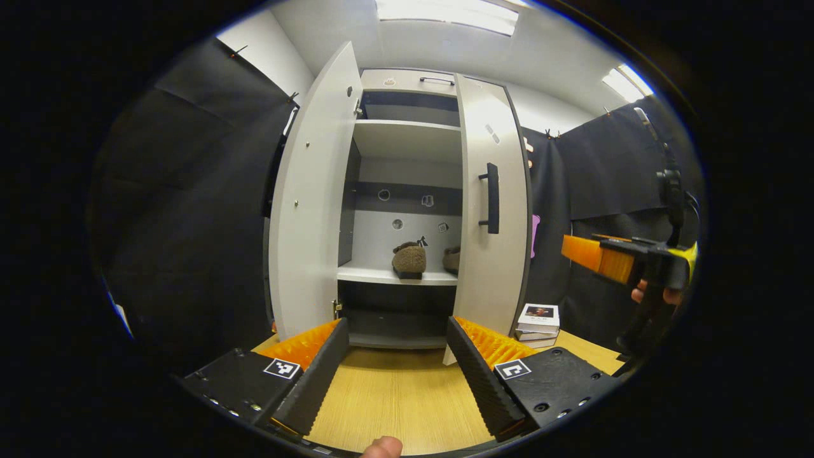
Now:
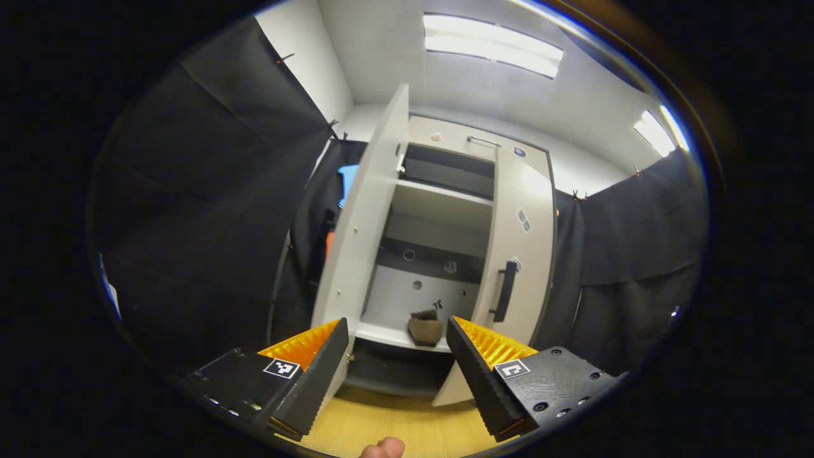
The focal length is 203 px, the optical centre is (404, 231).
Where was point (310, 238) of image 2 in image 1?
hidden
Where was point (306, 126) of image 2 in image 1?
[267, 103]
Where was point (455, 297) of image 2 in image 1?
[438, 231]
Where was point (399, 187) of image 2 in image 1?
[358, 127]
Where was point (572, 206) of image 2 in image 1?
[547, 143]
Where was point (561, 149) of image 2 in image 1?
[531, 95]
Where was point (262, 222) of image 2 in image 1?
[240, 197]
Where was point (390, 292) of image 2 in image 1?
[371, 235]
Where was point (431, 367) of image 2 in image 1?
[426, 311]
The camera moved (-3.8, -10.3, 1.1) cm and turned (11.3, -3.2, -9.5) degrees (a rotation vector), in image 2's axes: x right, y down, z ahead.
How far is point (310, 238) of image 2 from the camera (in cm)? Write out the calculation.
Match in image 1: hidden, so can't triangulate
Estimated depth ≈ 99.1 cm
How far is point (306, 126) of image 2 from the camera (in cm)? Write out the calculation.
Match in image 1: (267, 103)
Lens distortion: too large to triangulate
Estimated depth ≈ 80.7 cm
